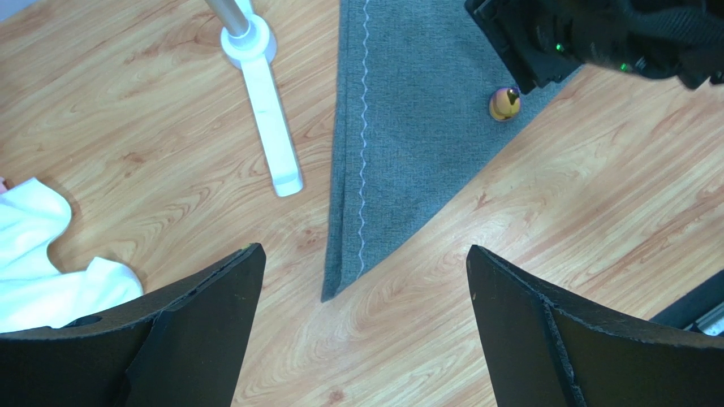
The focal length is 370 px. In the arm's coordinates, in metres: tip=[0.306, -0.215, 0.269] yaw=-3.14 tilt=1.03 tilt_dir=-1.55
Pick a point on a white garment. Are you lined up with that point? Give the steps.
White garment: pixel (48, 297)
Spot straight below the gripper: (375, 261)
Error right in the picture ≈ -0.338 m
Error up in the picture ≈ -0.042 m
Picture right, in the arm's axes = (cos(yaw), sin(yaw)) = (cos(-3.14), sin(-3.14)) = (-1.000, -0.002)
Picture up, in the arm's axes = (-sin(yaw), cos(yaw)) = (0.002, -1.000)
Move = error right × picture right + error up × picture up = -0.338 × (-1.000, -0.002) + (-0.042) × (0.002, -1.000) = (0.338, 0.043) m
New position = tip + move = (0.306, -0.215) + (0.338, 0.043) = (0.644, -0.172) m
Distance to move = √(0.338² + 0.043²) = 0.341 m
Lined up (within 0.02 m)? 0.341 ≥ 0.02, so no
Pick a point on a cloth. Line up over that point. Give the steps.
Cloth: pixel (421, 136)
Spot straight below the gripper: (375, 261)
Error right in the picture ≈ 0.051 m
Error up in the picture ≈ 0.140 m
Picture right, in the arm's axes = (cos(yaw), sin(yaw)) = (cos(-3.14), sin(-3.14)) = (-1.000, -0.002)
Picture up, in the arm's axes = (-sin(yaw), cos(yaw)) = (0.002, -1.000)
Move = error right × picture right + error up × picture up = 0.051 × (-1.000, -0.002) + 0.140 × (0.002, -1.000) = (-0.051, -0.140) m
New position = tip + move = (0.306, -0.215) + (-0.051, -0.140) = (0.255, -0.355) m
Distance to move = √((-0.051)² + (-0.140)²) = 0.149 m
Lined up to begin with (within 0.02 m)? 0.149 ≥ 0.02, so no
